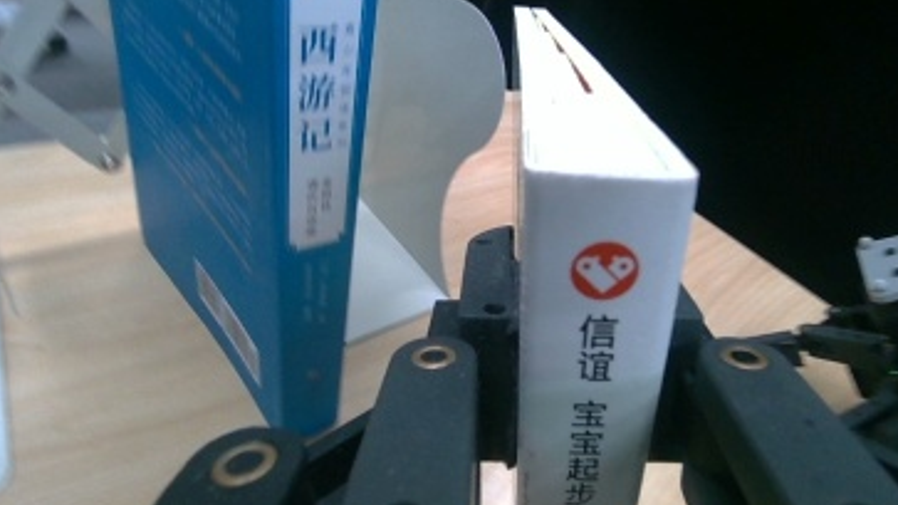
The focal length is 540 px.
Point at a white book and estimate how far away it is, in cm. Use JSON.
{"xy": [607, 186], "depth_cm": 5.8}
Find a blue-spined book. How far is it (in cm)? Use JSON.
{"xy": [246, 21], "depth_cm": 14.2}
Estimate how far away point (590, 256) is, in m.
0.061
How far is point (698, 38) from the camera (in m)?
1.226
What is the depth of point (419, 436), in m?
0.059
